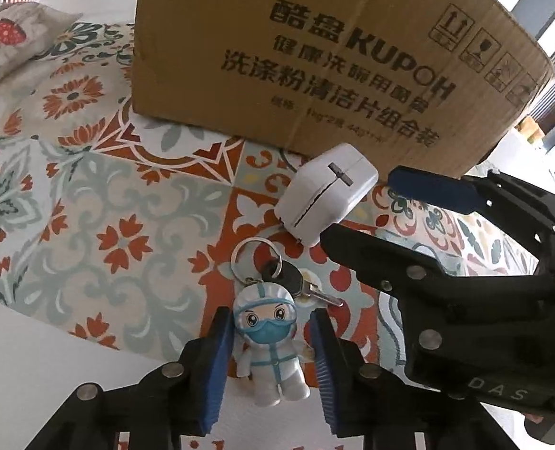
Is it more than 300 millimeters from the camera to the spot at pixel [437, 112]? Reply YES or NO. NO
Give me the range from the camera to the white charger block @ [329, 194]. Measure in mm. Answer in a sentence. Relative to the camera, the white charger block @ [329, 194] sits at a depth of 125 millimeters.
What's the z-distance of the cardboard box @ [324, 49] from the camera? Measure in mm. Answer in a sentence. Looking through the camera, the cardboard box @ [324, 49] is about 124 millimeters away.
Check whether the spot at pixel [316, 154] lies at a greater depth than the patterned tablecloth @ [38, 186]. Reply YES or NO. YES
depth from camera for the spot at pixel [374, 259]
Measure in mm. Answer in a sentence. The camera is separated from the spot at pixel [374, 259] by 106 millimeters.
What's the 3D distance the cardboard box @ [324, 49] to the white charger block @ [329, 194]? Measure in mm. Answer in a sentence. The distance of the cardboard box @ [324, 49] from the white charger block @ [329, 194] is about 73 millimeters.
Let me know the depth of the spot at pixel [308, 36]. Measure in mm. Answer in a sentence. The estimated depth of the spot at pixel [308, 36] from the camera is 119 millimeters.
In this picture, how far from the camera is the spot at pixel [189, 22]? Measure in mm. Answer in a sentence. The spot at pixel [189, 22] is at a depth of 113 millimeters.
